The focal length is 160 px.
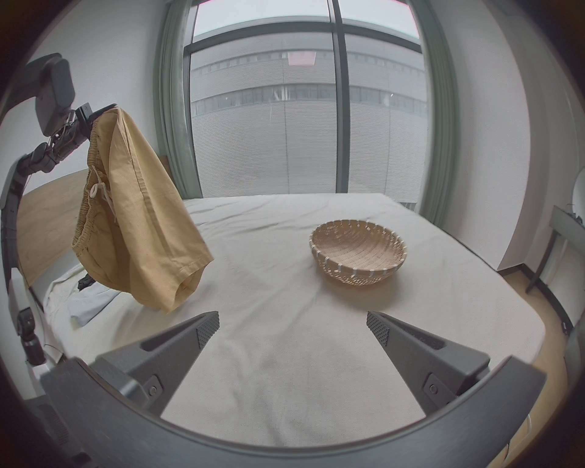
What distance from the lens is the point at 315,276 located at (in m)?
0.41

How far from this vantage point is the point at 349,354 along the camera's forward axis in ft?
0.74

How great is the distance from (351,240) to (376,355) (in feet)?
1.27

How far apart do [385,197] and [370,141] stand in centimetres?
51.4

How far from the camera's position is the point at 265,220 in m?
0.79

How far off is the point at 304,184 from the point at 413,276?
50.15 inches

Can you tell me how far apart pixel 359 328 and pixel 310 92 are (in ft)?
5.43

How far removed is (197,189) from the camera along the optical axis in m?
1.38

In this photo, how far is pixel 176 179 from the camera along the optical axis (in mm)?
1281

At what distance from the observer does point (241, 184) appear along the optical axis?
1.48 metres

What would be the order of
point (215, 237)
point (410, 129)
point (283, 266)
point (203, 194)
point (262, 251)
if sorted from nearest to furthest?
1. point (283, 266)
2. point (262, 251)
3. point (215, 237)
4. point (410, 129)
5. point (203, 194)

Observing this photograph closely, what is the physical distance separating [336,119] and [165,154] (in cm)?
163.6

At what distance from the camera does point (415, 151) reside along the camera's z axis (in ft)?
3.76

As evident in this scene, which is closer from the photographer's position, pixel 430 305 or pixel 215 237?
pixel 430 305

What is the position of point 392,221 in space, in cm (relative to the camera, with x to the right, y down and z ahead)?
(52.3, -6.8, 72.7)

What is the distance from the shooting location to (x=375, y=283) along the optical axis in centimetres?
37.2

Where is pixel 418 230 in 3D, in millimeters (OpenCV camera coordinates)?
(606, -19, 627)

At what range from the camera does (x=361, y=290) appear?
1.171 feet

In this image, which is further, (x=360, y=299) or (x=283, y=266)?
(x=283, y=266)

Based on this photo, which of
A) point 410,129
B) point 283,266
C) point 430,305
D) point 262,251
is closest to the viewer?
point 430,305

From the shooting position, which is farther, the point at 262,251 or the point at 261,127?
the point at 261,127

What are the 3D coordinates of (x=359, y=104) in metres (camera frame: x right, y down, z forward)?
(0.573, -1.109, 1.037)

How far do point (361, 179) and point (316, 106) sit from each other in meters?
0.78
